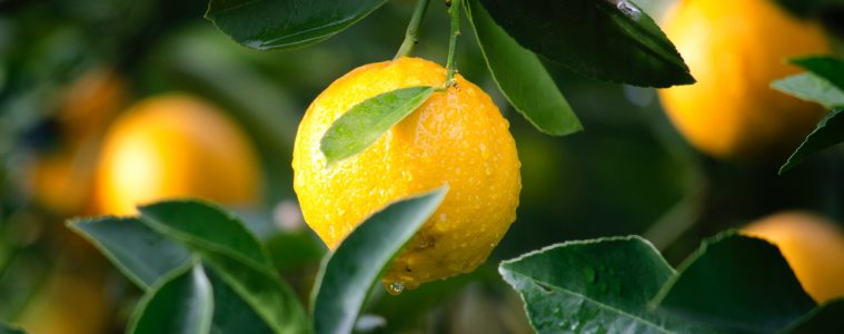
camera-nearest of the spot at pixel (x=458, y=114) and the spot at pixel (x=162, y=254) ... the spot at pixel (x=458, y=114)
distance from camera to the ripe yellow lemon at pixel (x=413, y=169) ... 48 centimeters
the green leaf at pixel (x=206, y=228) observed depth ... 53 centimeters
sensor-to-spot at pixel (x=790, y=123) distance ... 73 centimeters
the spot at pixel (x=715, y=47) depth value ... 73 centimeters
